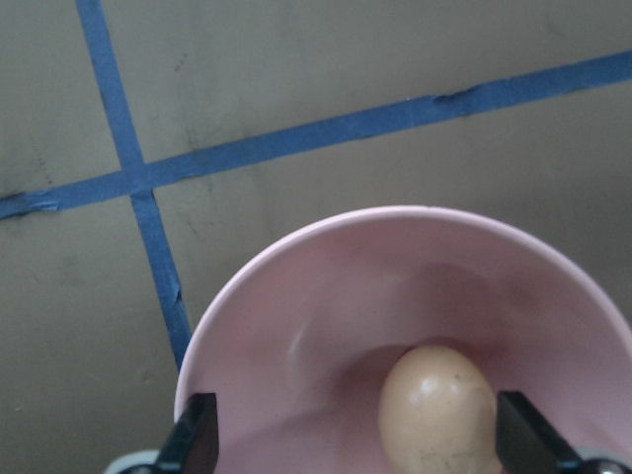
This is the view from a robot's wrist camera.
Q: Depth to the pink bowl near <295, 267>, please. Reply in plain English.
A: Maybe 14.9cm.
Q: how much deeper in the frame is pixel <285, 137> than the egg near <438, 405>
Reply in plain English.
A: Pixel <285, 137> sits 2.8cm further back.
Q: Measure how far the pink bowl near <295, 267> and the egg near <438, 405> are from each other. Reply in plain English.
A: Somewhere around 6.5cm.
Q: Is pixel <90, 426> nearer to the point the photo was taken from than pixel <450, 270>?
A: no
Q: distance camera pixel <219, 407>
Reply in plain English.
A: Close to 14.9cm.
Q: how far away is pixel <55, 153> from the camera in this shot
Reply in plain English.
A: That's 18.9cm.
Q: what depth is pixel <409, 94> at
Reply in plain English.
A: I'd say 16.9cm.
